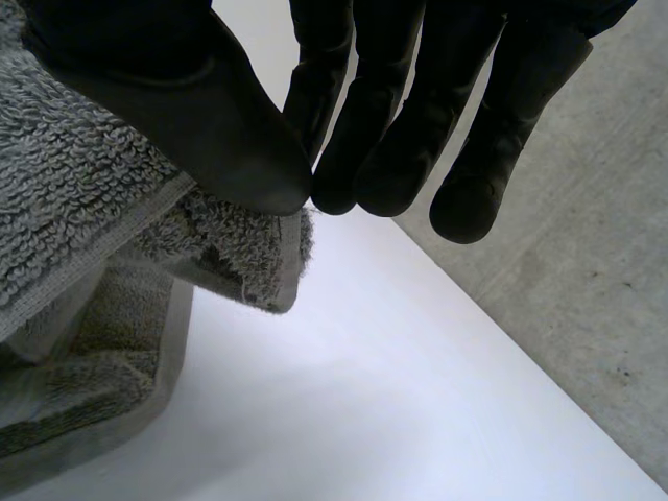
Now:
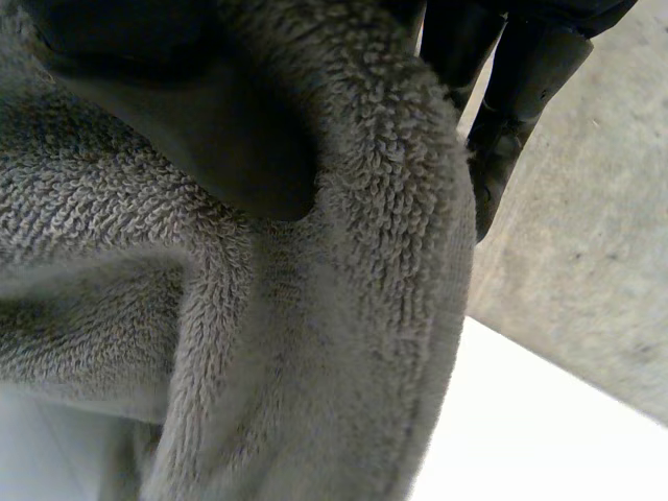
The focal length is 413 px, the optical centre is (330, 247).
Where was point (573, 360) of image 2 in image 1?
[557, 366]
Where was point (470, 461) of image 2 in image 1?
[443, 411]
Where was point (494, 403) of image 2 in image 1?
[476, 376]
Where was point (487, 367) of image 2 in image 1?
[479, 347]
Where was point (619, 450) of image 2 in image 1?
[572, 447]
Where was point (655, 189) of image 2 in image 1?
out of view
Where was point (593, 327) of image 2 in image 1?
[586, 341]
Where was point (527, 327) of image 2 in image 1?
[525, 325]
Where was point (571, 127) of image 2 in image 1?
[631, 153]
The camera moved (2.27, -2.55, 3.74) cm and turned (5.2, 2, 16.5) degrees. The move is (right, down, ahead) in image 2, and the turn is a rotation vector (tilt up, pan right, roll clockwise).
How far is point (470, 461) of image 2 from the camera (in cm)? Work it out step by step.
Match in image 1: (443, 411)
Lens distortion: small
With the camera's turn undone = (443, 411) rotated by (-5.2, -2, -16.5) degrees = (480, 415)
Parallax in y = 415 - 461 = -46 px
Pixels from centre = 415 - 247 = 168 px
Depth = (focal length * move down - pixels from centre * move ahead) / parallax = (413 * (-2.55) - 168 * 3.74) / (-46) = (-1053.15 - 628.32) / (-46) = -1681.47 / (-46) = 36.6 cm
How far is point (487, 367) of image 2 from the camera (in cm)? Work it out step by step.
Match in image 1: (479, 347)
Lens distortion: small
With the camera's turn undone = (479, 347) rotated by (-5.2, -2, -16.5) degrees = (494, 340)
Parallax in y = 340 - 367 = -27 px
Pixels from centre = 340 - 247 = 93 px
Depth = (focal length * move down - pixels from centre * move ahead) / parallax = (413 * (-2.55) - 93 * 3.74) / (-27) = (-1053.15 - 347.82) / (-27) = -1400.97 / (-27) = 51.9 cm
